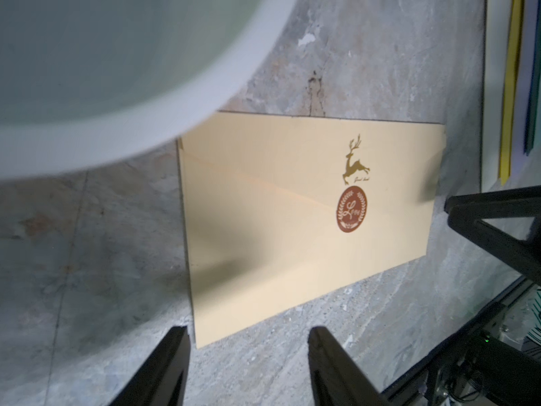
What depth does the camera see the spot at pixel <363, 225> at?
~17.4 centimeters.
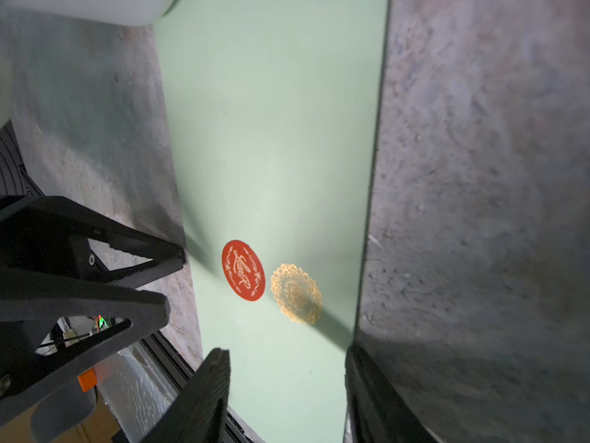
What depth does the camera see the spot at pixel <180, 238> at?
~14.3 centimeters.
